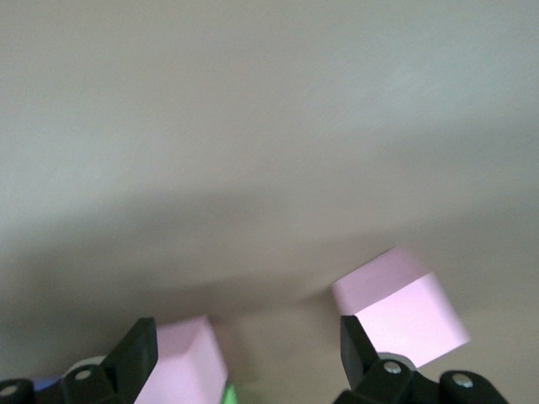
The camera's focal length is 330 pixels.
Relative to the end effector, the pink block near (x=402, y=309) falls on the right.
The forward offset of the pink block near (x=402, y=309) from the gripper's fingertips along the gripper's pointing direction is 5.4 centimeters.
